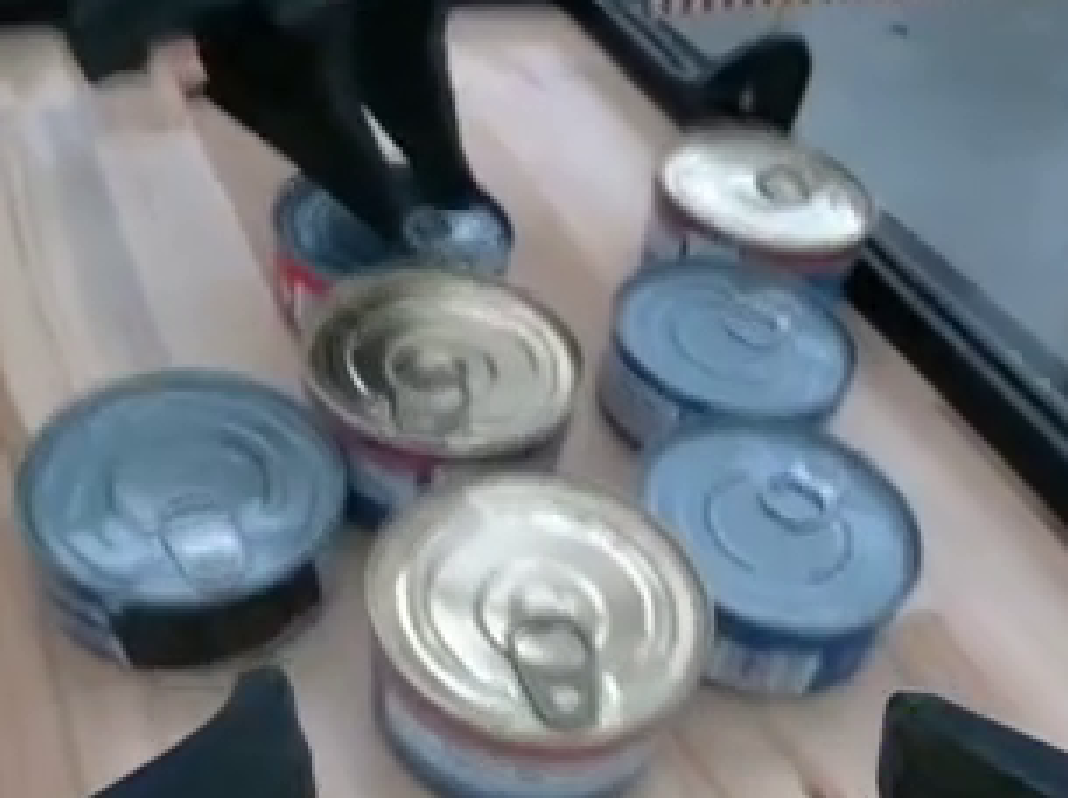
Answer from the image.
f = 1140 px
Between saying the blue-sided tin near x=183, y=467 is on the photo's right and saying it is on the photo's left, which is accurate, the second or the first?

the second

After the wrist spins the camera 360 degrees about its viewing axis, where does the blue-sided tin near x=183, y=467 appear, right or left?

left

